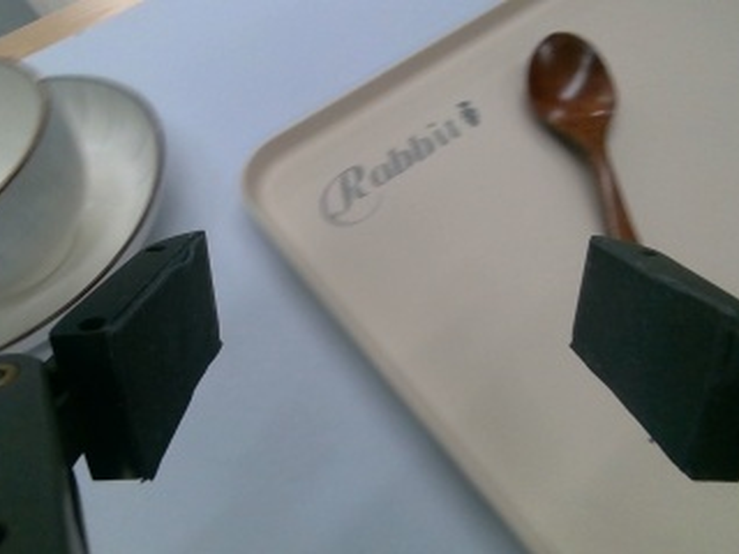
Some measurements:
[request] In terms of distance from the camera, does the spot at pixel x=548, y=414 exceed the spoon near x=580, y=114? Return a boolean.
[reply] False
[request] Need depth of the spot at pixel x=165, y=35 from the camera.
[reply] 34.9cm
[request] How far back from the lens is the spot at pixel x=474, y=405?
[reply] 18.3cm
